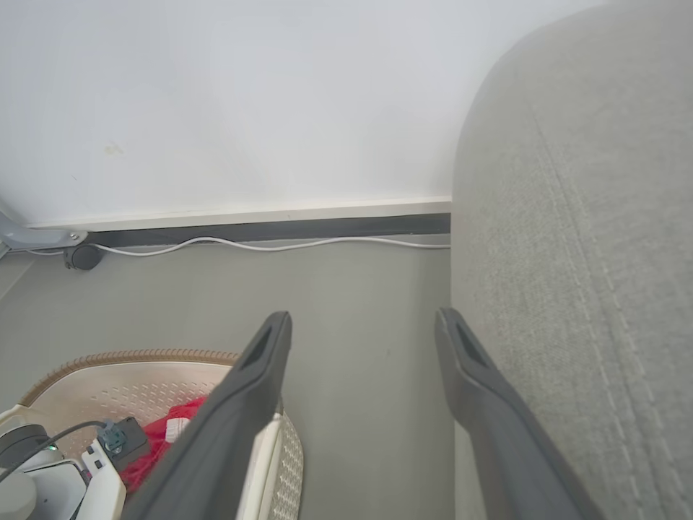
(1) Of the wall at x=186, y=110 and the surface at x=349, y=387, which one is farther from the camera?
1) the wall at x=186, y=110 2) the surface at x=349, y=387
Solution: 1
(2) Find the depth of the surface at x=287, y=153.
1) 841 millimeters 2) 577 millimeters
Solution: 2
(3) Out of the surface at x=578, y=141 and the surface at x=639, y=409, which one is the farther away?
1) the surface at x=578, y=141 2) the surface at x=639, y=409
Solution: 1
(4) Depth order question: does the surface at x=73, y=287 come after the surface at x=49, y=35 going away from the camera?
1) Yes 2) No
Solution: 1
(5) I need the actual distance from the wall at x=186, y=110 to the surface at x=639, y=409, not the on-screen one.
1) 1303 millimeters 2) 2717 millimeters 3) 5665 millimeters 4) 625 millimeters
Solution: 4
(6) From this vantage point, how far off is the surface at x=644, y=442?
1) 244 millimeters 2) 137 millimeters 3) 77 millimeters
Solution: 3
